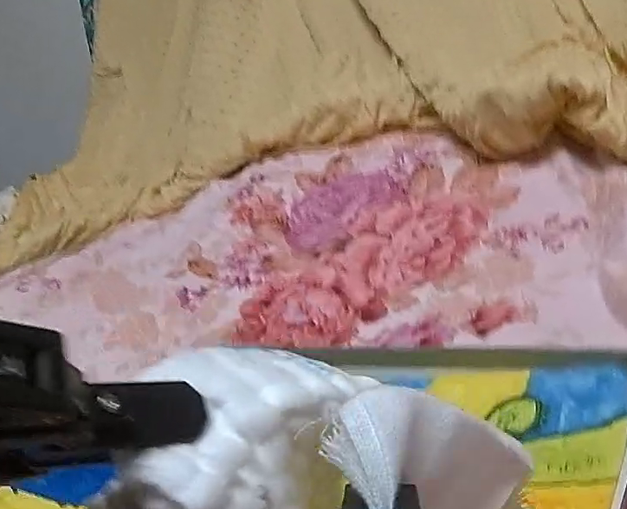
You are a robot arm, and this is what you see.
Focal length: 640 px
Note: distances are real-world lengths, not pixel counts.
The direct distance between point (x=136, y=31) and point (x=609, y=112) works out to 92.2 centimeters.
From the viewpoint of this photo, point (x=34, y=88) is 151.1 centimeters away.
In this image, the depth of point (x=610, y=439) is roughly 30.2 centimeters.
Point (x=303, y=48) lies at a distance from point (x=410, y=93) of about 21.4 centimeters.
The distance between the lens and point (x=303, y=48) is 90.3 centimeters.
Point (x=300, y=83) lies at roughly 85.3 centimeters from the camera.
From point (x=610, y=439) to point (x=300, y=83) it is 66.5 centimeters.
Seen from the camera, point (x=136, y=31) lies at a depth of 118.1 centimeters.
